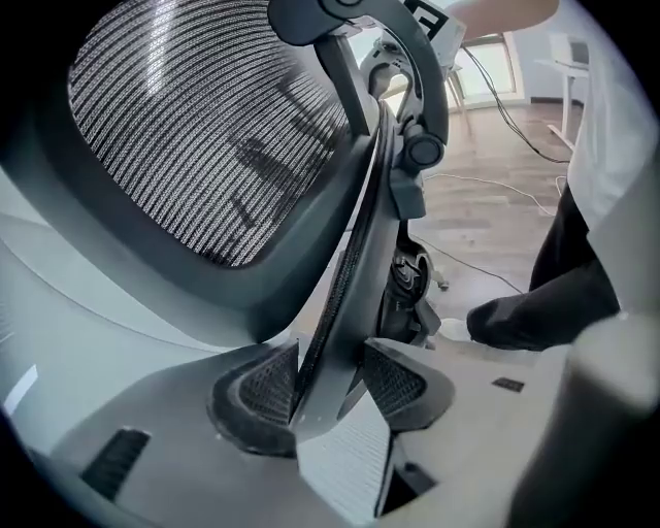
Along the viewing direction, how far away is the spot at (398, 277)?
Roughly 30.6 centimetres from the viewpoint.
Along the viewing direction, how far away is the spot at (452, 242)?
Roughly 94.5 centimetres from the viewpoint.
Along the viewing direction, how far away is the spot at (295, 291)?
Roughly 9.3 centimetres from the viewpoint.
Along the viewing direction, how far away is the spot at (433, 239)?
Roughly 104.6 centimetres from the viewpoint.
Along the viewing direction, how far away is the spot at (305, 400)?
Roughly 7.4 centimetres from the viewpoint.
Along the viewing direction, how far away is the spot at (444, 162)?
Roughly 120.5 centimetres from the viewpoint.
